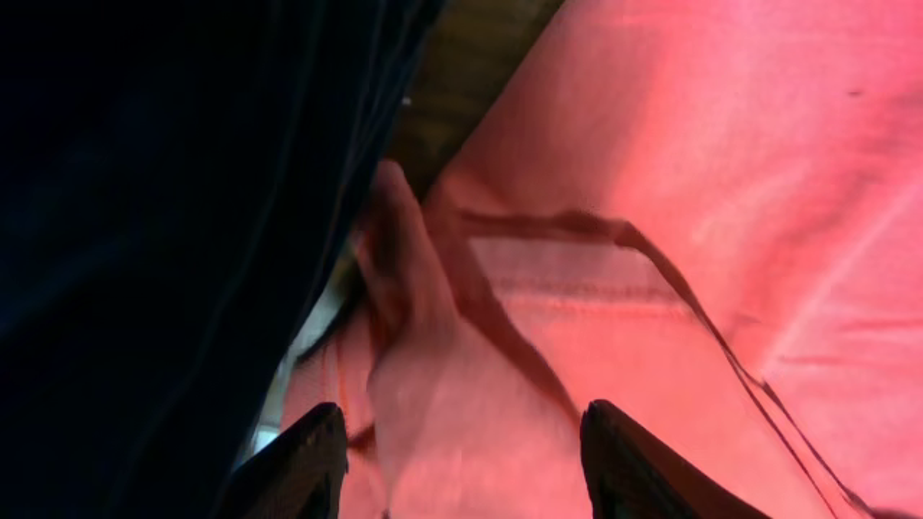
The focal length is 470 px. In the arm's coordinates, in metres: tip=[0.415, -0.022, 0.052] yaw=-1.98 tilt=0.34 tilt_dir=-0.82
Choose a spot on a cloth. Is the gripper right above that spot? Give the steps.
Cloth: at (671, 211)
Where the gripper would land: (435, 336)
Offset right in the image ~ 0.079 m
Offset up in the image ~ 0.042 m
Image right, in the arm's axes = (cos(yaw), sin(yaw)) = (cos(-1.98), sin(-1.98)) = (-0.398, -0.917)
Image up, in the arm's axes = (-sin(yaw), cos(yaw)) = (0.917, -0.398)
Move = offset right * image right + offset up * image up = 0.079 * (-0.398, -0.917) + 0.042 * (0.917, -0.398) = (0.007, -0.089) m
Target = tip + move = (0.415, -0.022) + (0.007, -0.089) = (0.422, -0.111) m
Length of the move = sqrt(0.007**2 + (-0.089)**2) = 0.089 m
Lined up (within 0.02 m)? 0.089 >= 0.02, so no
